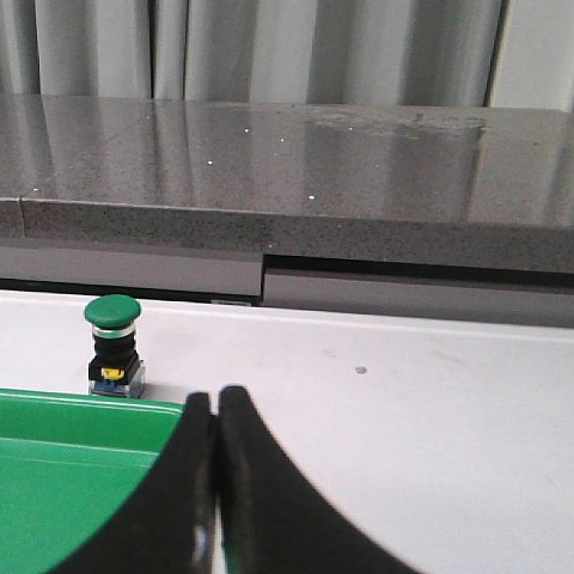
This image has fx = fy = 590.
To bring the green button at (110, 311) within the gripper's grasp, should the gripper travel toward the camera image's left side?
yes
Nudging the green button at (110, 311) sideways with fingers on its right side in the camera's view: toward the gripper or away from the gripper?
away from the gripper
